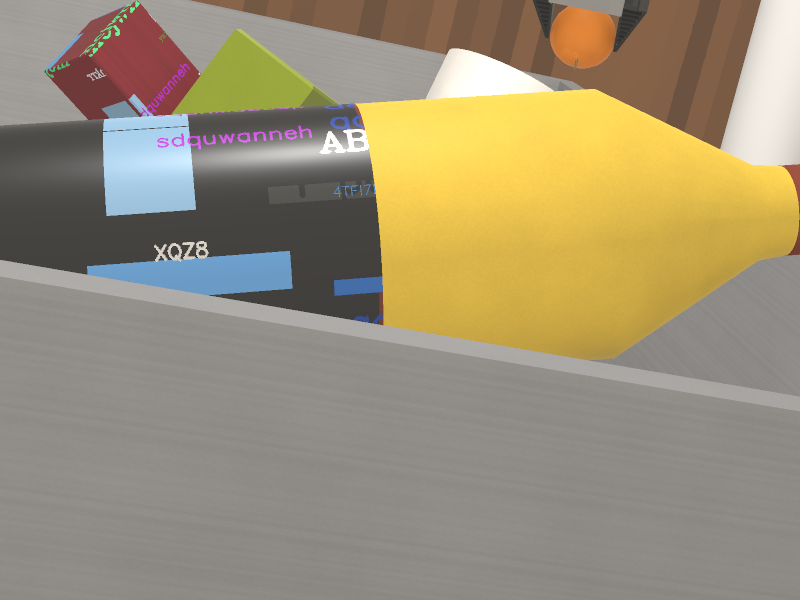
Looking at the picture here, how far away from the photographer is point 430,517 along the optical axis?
347mm

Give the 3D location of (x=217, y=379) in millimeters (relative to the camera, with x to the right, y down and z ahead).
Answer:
(-41, 18, 329)

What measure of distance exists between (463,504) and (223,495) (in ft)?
0.184

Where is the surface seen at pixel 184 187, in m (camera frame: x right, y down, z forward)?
(-0.062, -0.032, 0.424)

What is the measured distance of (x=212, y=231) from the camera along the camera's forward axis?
0.422 meters

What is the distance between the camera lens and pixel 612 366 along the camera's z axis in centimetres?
35.4

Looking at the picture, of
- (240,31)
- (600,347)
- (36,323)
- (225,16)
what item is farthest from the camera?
(225,16)

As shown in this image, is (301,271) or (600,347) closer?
(301,271)

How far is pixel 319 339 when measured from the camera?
329 millimetres

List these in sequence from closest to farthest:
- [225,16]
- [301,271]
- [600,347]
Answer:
[301,271] < [600,347] < [225,16]

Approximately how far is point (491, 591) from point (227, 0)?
10.818ft

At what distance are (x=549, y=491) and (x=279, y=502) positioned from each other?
64 mm

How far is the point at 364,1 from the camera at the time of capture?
360.4 centimetres

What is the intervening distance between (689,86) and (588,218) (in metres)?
3.545

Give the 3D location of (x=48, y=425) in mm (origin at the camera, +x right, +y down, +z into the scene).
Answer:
(-78, 28, 326)

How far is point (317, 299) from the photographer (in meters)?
0.429

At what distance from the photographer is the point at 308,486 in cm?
34.0

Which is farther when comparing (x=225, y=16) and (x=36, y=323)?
(x=225, y=16)

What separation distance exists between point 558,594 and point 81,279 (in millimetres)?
137

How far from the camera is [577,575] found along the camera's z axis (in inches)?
14.09

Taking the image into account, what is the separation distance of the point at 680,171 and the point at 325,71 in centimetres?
47.8

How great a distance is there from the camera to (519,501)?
34.9 centimetres
